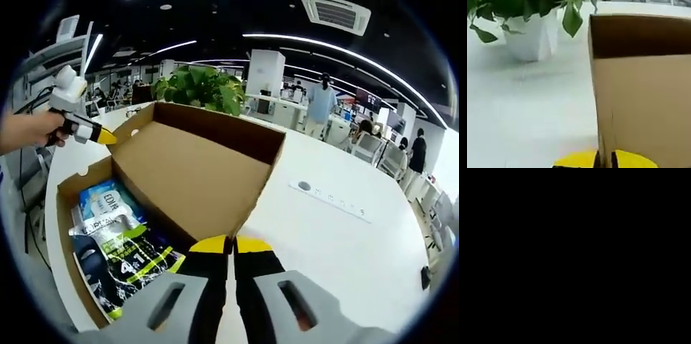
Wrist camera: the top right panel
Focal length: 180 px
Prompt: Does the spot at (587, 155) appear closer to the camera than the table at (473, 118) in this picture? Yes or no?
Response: yes

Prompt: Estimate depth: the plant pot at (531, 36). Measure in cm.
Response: approx. 38.9 cm

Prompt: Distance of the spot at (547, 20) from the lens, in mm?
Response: approx. 376 mm

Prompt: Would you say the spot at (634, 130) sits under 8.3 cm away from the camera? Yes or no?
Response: no

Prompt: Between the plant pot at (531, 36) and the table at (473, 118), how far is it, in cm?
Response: approx. 22.2 cm

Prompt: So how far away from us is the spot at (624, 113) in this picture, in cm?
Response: approx. 16.0 cm

